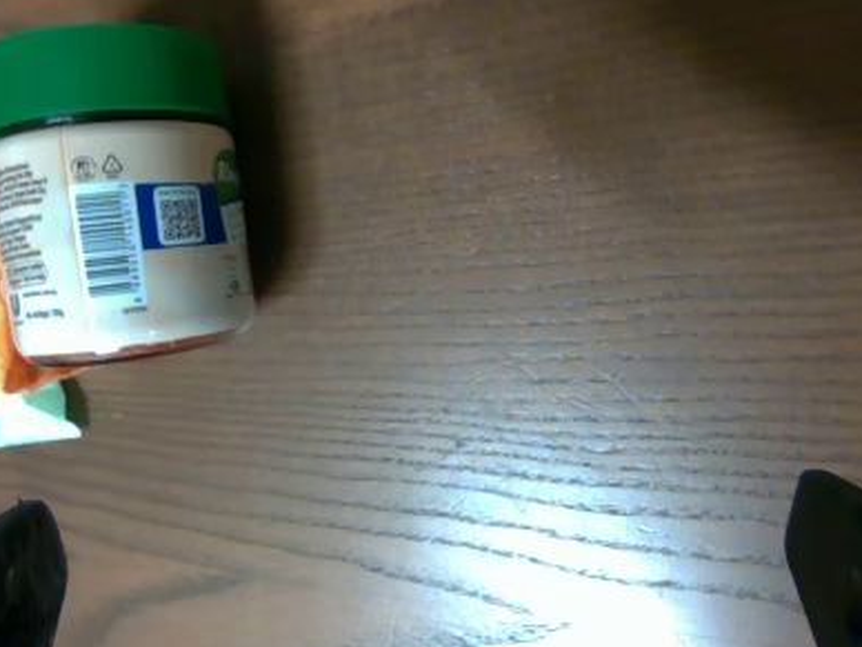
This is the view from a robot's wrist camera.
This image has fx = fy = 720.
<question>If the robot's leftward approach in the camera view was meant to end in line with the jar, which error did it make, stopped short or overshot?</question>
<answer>stopped short</answer>
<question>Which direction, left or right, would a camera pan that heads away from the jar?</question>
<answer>right</answer>
